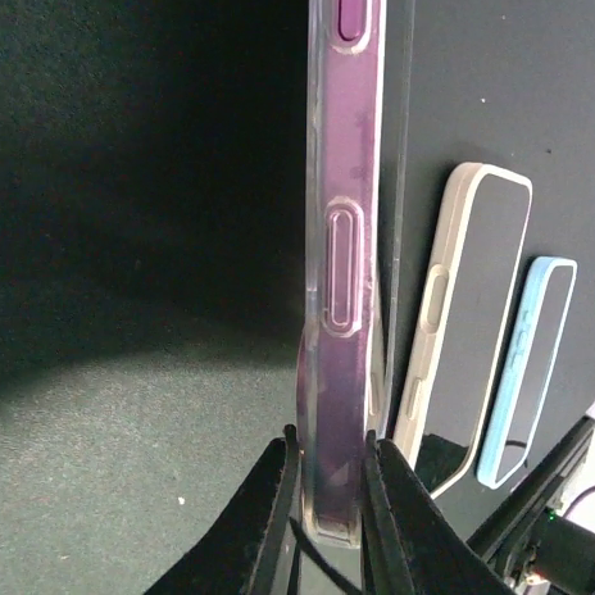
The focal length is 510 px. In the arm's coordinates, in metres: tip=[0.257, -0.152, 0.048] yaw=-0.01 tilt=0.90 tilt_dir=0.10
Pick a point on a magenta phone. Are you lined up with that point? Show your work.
Magenta phone: at (348, 8)
Where the gripper would land if lowered straight down: (195, 390)
Gap right in the image ≈ 0.001 m
Gap up in the image ≈ 0.077 m
Image right, in the arm's axes = (cos(yaw), sin(yaw)) = (cos(-0.01), sin(-0.01)) = (1.000, -0.010)
Image up, in the arm's axes = (-sin(yaw), cos(yaw)) = (0.010, 1.000)
Move = gap right × image right + gap up × image up = 0.001 × (1.000, -0.010) + 0.077 × (0.010, 1.000) = (0.002, 0.077) m
Target = tip + move = (0.257, -0.152) + (0.002, 0.077) = (0.259, -0.075) m
Distance to move = √(0.002² + 0.077²) = 0.077 m
Lined up (within 0.02 m)? 0.077 ≥ 0.02, so no
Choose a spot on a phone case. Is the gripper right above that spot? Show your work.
Phone case: at (541, 268)
Where the gripper would land if lowered straight down: (195, 390)
Gap right in the image ≈ 0.236 m
Gap up in the image ≈ -0.028 m, after correcting for the viewing angle (in raw pixels, the point is above the landing spot)
Image right, in the arm's axes = (cos(yaw), sin(yaw)) = (cos(-0.01), sin(-0.01)) = (1.000, -0.010)
Image up, in the arm's axes = (-sin(yaw), cos(yaw)) = (0.010, 1.000)
Move = gap right × image right + gap up × image up = 0.236 × (1.000, -0.010) + (-0.028) × (0.010, 1.000) = (0.236, -0.030) m
Target = tip + move = (0.257, -0.152) + (0.236, -0.030) = (0.493, -0.182) m
Distance to move = √(0.236² + (-0.030)²) = 0.238 m
Lined up (within 0.02 m)? 0.238 ≥ 0.02, so no
